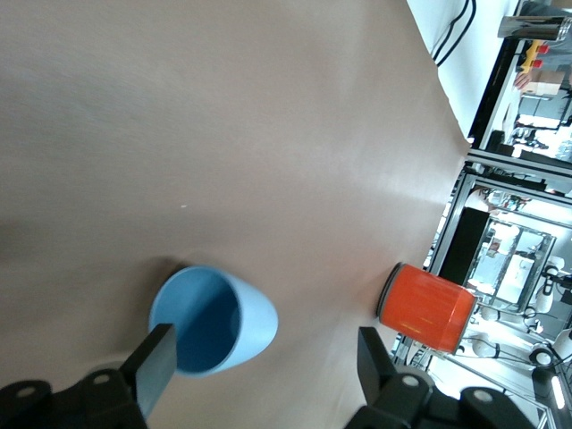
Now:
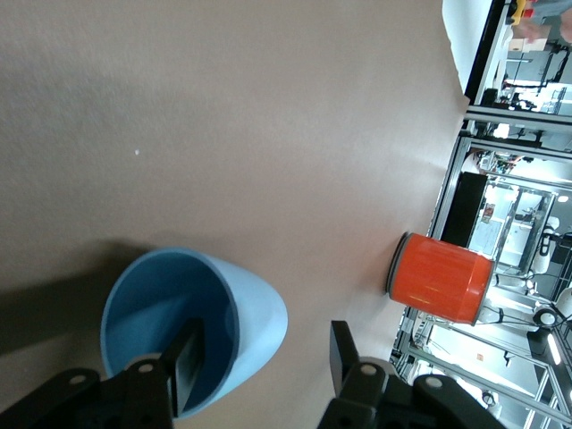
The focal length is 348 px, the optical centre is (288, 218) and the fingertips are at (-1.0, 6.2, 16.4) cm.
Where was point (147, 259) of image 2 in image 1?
[183, 273]
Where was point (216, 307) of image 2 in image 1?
[226, 310]
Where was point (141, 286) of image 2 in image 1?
[179, 291]
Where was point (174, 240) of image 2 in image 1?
[203, 260]
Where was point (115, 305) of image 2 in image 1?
[161, 303]
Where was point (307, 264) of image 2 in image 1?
[300, 286]
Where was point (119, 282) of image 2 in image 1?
[163, 288]
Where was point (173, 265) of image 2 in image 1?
[202, 278]
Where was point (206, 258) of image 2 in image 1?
[224, 275]
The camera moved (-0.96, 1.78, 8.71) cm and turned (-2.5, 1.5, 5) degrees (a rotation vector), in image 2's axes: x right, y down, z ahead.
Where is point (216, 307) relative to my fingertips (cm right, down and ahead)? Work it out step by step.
In image 1: (226, 310)
Lens distortion: small
With the camera's turn undone = (226, 310) rotated by (2.5, -1.5, -5) degrees = (225, 300)
Parallax in x = 225 − 216 = 9 px, too small to triangulate
Depth by eye ≈ 21.8 cm
Right of the camera = (x − centre x) × depth ÷ focal length = (216 − 288) × 21.8 ÷ 348 = -4.5 cm
Down from the camera = (y − centre y) × depth ÷ focal length = (307 − 218) × 21.8 ÷ 348 = 5.6 cm
Offset = (right, down, depth) − fingertips = (-4.5, 5.6, 21.8) − (-1.0, 6.2, 16.4) = (-3.5, -0.6, 5.4) cm
Is that point where the fingertips would close? no
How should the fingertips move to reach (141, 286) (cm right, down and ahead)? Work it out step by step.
In image 1: (179, 291)
Lens distortion: small
With the camera's turn undone = (179, 291) rotated by (2.5, -1.5, -5) degrees = (176, 285)
Parallax in x = 176 − 141 = 35 px
Pixels from centre = 176 − 288 = -112 px
Depth = (focal length × move right − pixels from centre × move ahead) ÷ parallax = (348 × (-0.96) − (-112) × 8.71) ÷ 35 = (-334.08 − (-975.52)) ÷ 35 = 641.44 ÷ 35 = 18.3 cm
Right of the camera = (x − centre x) × depth ÷ focal length = (141 − 288) × 18.3 ÷ 348 = -7.7 cm
Down from the camera = (y − centre y) × depth ÷ focal length = (286 − 218) × 18.3 ÷ 348 = 3.6 cm
Offset = (right, down, depth) − fingertips = (-7.7, 3.6, 18.3) − (-1.0, 6.2, 16.4) = (-6.7, -2.6, 1.9) cm
Is that point where the fingertips would close? no
